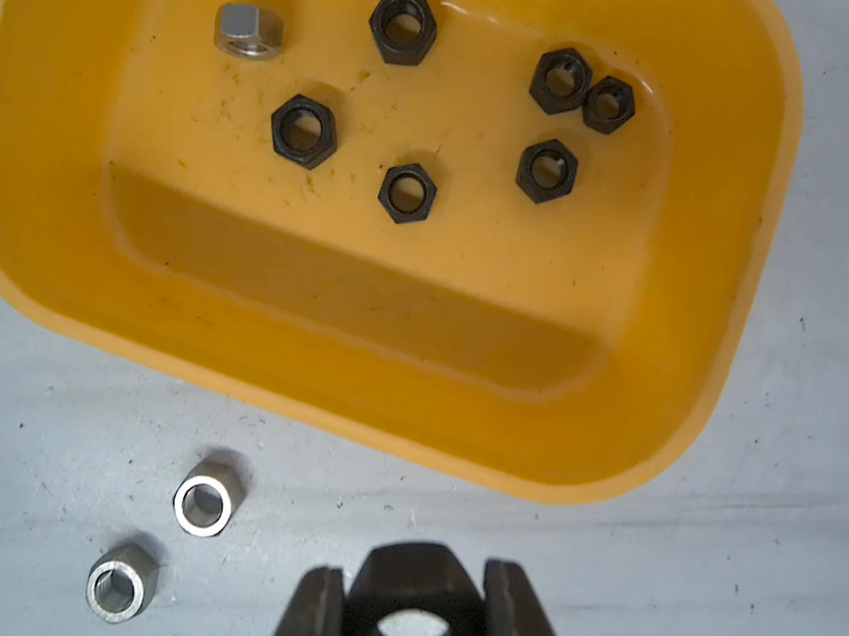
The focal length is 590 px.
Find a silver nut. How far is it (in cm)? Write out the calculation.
Pixel: (250, 28)
Endpoints: (215, 31), (282, 31)
Apparent size = 282 − 215 = 67 px
Physical size ≈ 2.5 cm
Depth = focal length × physical size ÷ apparent size = 590 × 2.5 ÷ 67 = 22.0 cm
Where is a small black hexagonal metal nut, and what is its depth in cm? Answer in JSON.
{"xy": [403, 21], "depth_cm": 23.9}
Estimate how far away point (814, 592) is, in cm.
23.8
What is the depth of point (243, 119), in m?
0.24
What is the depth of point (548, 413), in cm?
22.8
